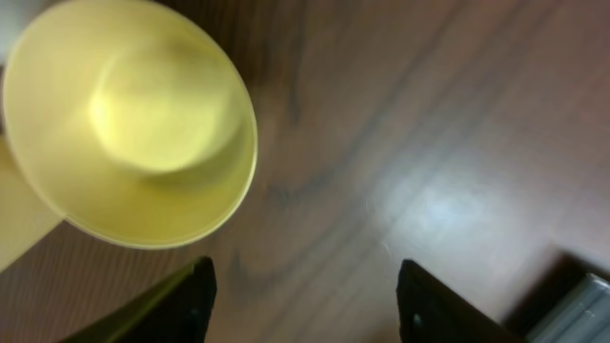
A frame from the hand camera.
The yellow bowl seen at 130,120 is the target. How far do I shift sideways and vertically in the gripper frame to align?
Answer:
105mm to the left; 21mm up
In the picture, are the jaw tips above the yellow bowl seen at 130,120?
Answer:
no
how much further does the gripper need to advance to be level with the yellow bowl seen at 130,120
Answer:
110mm
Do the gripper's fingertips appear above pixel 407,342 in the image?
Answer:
yes
